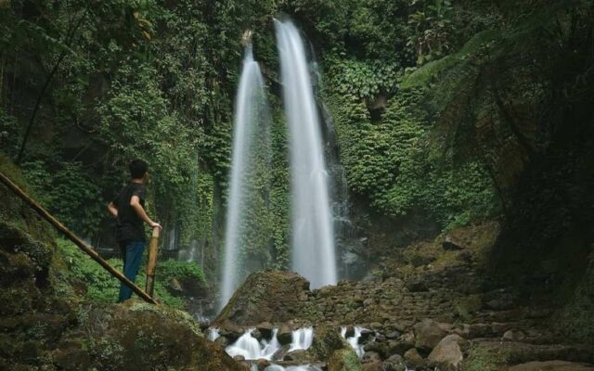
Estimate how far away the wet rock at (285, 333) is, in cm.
833.6
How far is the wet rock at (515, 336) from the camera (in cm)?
637.9
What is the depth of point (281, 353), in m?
7.762
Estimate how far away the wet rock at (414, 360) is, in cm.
636.3
